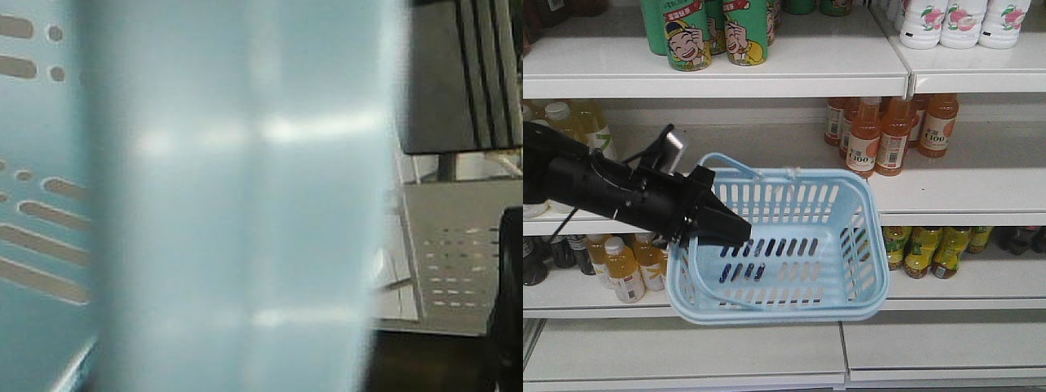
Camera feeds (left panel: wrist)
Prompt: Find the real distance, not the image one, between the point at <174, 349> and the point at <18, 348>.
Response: It's about 0.19 m.

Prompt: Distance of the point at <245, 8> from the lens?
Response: Around 0.05 m.

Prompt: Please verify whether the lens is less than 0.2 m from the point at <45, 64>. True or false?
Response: false

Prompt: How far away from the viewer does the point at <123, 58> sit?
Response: Roughly 0.05 m from the viewpoint.

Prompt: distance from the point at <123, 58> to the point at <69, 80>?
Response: Somewhere around 0.28 m.

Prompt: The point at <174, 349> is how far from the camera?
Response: The point at <174, 349> sits about 0.05 m away.

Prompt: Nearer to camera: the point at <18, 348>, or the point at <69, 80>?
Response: That would be the point at <18, 348>.

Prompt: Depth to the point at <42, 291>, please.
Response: Looks like 0.26 m.

